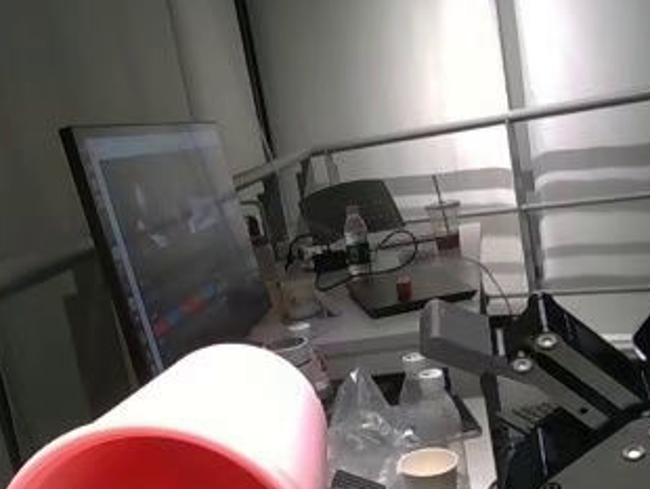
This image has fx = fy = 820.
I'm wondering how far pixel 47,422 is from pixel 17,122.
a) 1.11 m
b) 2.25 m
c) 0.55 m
c
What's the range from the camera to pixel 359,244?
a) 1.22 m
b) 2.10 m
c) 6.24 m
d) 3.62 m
b
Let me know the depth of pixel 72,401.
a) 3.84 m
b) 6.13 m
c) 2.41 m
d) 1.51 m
d
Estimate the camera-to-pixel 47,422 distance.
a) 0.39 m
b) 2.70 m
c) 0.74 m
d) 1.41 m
d
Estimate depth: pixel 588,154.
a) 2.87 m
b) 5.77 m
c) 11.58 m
a
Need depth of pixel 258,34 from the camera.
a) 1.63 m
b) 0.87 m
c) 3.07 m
c
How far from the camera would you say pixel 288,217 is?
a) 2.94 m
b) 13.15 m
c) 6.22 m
a
